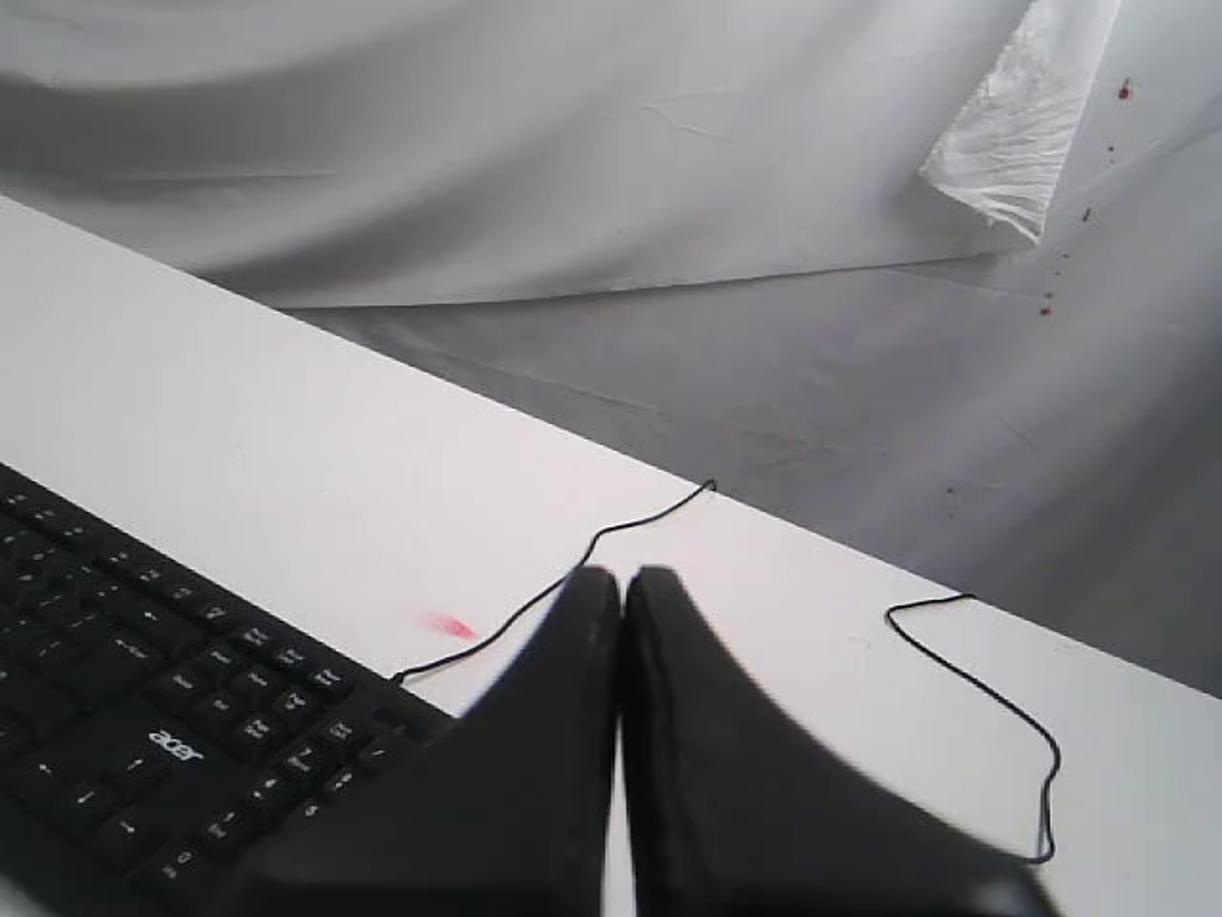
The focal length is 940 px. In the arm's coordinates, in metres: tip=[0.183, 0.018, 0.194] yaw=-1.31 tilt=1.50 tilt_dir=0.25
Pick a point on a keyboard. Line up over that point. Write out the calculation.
Keyboard: pixel (180, 726)
Where the gripper would land: below the image
Gap right in the image ≈ -0.111 m
Gap up in the image ≈ 0.175 m
Image right, in the arm's axes = (cos(yaw), sin(yaw)) = (cos(-1.31), sin(-1.31)) = (0.258, -0.966)
Image up, in the arm's axes = (-sin(yaw), cos(yaw)) = (0.966, 0.258)
Move = gap right × image right + gap up × image up = -0.111 × (0.258, -0.966) + 0.175 × (0.966, 0.258) = (0.140, 0.152) m
New position = tip + move = (0.183, 0.018) + (0.140, 0.152) = (0.323, 0.170) m
Distance to move = √(0.140² + 0.152²) = 0.207 m
Lined up before the move (within 0.02 m)? 0.207 ≥ 0.02, so no
